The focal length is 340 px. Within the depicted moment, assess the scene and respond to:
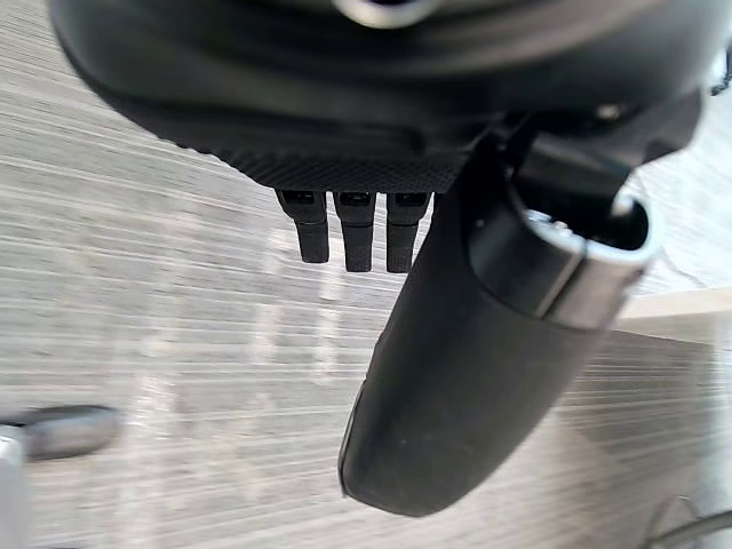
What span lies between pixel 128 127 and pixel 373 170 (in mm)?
673

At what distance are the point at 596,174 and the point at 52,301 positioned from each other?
0.659m

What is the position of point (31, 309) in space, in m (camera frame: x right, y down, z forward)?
(-0.487, 0.027, 0.464)

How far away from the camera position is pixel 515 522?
0.917m

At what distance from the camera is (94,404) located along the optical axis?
1.603 feet

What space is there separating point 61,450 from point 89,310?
0.192 meters

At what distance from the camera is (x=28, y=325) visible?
46.1cm

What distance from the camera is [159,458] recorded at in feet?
1.708

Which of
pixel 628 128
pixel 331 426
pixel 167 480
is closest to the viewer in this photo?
pixel 628 128

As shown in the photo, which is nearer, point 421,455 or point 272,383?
point 421,455

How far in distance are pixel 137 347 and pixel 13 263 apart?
0.193 m

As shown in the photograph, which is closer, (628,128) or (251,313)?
(628,128)

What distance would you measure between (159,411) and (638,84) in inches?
25.69

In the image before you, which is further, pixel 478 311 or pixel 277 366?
pixel 277 366

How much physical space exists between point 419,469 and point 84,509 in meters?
0.636

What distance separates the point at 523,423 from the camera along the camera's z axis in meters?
0.068

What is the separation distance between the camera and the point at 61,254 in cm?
48.8

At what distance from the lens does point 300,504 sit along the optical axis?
62.7 centimetres

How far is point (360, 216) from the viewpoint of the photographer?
0.432 feet

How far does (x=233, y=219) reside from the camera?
61.6cm

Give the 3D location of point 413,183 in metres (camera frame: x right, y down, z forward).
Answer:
(0.007, -0.023, 0.074)

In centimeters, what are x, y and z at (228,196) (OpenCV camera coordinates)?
(-27.9, -17.0, 61.6)

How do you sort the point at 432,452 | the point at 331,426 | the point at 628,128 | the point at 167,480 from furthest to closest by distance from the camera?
1. the point at 331,426
2. the point at 167,480
3. the point at 432,452
4. the point at 628,128
